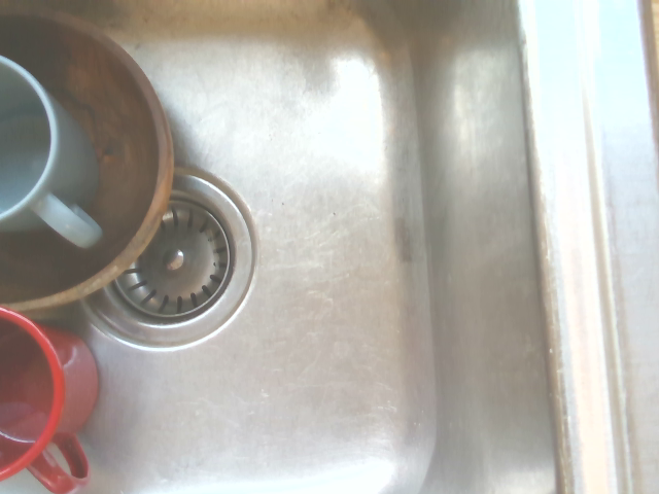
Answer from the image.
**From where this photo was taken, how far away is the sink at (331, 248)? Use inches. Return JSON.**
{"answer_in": 15}

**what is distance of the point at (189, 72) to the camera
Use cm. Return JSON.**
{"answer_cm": 39}

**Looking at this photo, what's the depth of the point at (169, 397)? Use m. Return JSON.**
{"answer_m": 0.38}

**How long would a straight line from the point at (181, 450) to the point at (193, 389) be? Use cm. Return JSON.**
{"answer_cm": 4}

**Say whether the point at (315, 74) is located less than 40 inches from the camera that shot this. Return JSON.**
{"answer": true}

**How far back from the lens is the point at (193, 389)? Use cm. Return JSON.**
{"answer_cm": 38}

